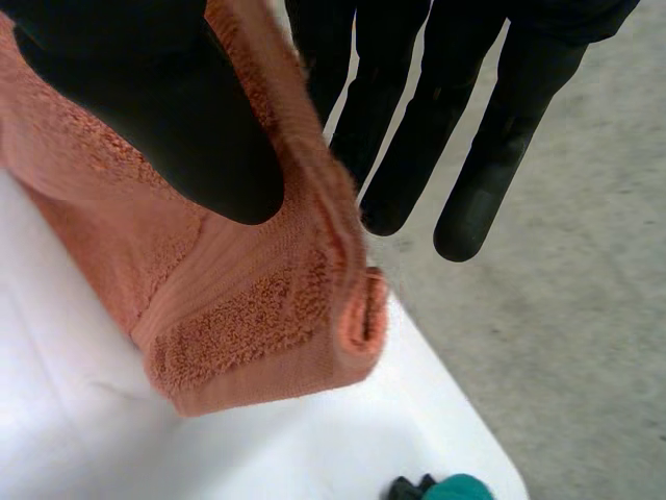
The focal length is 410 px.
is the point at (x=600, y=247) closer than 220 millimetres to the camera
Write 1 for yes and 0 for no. 0
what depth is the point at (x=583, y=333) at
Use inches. 22.4 inches
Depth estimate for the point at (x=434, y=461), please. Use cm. 51.4 centimetres
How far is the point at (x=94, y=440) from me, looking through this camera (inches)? 11.2 inches
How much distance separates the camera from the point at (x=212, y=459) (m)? 0.328 metres
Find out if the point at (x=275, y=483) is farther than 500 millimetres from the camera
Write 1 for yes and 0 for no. 0
